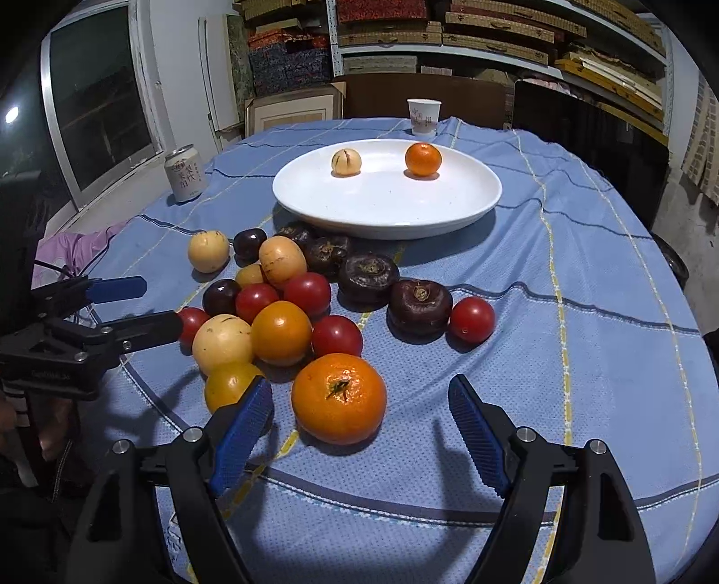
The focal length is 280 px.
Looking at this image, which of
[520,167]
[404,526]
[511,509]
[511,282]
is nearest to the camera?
[511,509]

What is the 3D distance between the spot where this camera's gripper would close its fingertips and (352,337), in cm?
3.1

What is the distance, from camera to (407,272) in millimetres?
219

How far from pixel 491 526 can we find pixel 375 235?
211 mm

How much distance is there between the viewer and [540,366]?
0.491 feet

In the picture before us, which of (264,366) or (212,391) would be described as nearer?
(212,391)

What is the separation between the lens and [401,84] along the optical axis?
3.452 feet

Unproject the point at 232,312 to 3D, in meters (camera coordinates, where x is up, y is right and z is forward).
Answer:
(-0.004, -0.092, 0.182)

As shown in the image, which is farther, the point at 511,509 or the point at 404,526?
the point at 404,526

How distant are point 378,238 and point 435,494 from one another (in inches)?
7.41

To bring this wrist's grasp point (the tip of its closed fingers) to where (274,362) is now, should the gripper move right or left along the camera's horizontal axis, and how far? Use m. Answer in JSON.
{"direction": "left", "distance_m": 0.051}

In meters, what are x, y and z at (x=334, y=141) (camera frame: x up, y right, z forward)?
(0.346, -0.056, 0.507)

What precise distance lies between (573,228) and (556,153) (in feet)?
1.31

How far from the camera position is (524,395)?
13.7 cm

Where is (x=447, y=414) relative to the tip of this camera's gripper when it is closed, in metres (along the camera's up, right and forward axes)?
(-0.022, 0.045, 0.007)

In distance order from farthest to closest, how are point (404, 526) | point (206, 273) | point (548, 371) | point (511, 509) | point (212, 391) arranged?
1. point (206, 273)
2. point (548, 371)
3. point (212, 391)
4. point (404, 526)
5. point (511, 509)

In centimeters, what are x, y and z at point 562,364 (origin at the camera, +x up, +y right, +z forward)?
(-3.9, 13.6, 14.8)

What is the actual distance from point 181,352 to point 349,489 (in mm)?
153

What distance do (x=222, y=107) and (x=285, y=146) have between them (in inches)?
49.48

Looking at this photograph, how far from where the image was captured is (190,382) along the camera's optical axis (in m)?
0.16

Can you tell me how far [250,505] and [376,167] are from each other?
392 millimetres

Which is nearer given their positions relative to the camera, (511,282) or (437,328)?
(437,328)

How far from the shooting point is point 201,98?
1.02m

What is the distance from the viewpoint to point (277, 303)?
0.525ft

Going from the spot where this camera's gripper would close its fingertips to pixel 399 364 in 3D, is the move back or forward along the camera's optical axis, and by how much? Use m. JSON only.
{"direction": "forward", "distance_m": 0.033}

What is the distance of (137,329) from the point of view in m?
0.11

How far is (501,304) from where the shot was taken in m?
0.18
